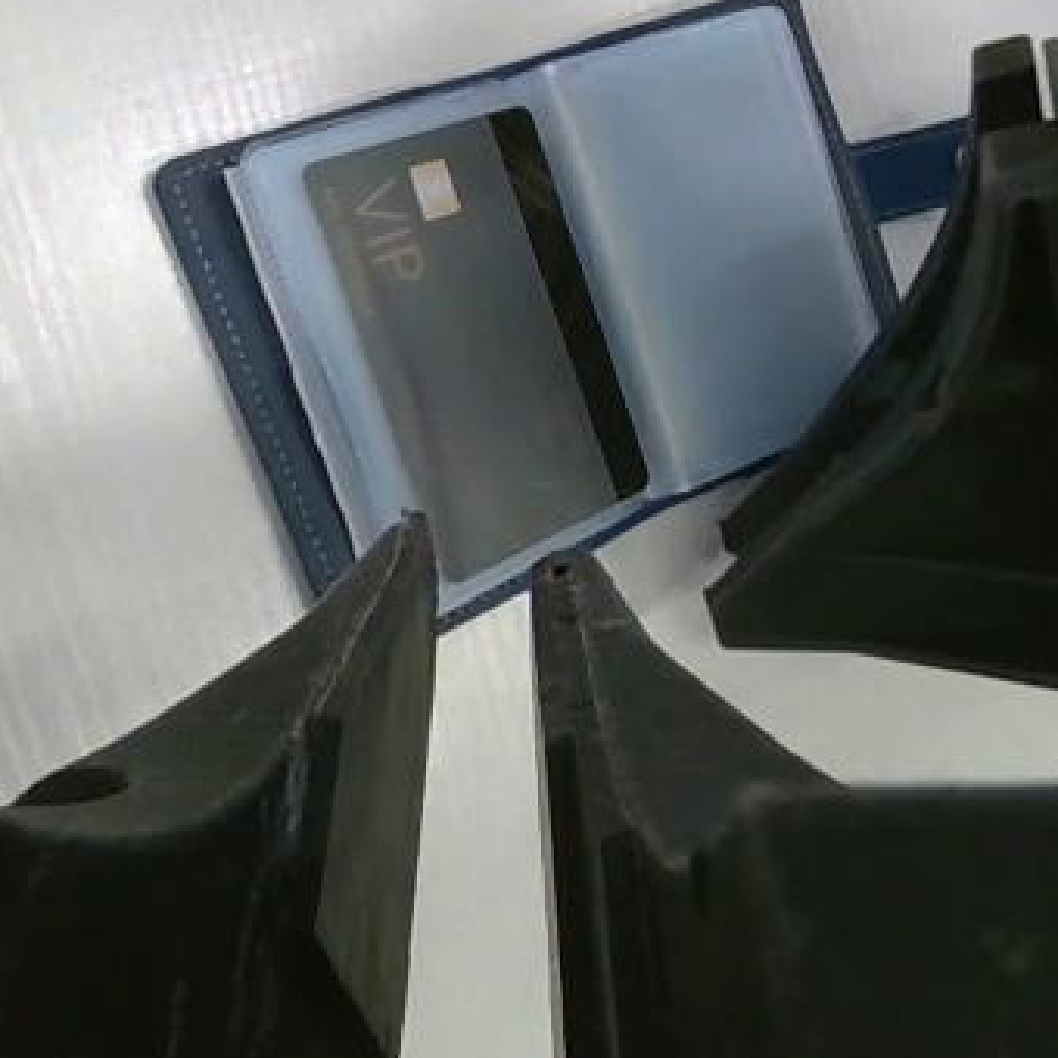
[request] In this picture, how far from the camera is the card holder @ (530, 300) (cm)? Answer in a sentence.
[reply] The camera is 25cm from the card holder @ (530, 300).
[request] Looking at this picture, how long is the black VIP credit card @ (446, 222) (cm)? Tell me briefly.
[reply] About 9cm, I think.
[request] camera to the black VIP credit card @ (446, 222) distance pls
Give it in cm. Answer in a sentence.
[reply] That's 24cm.
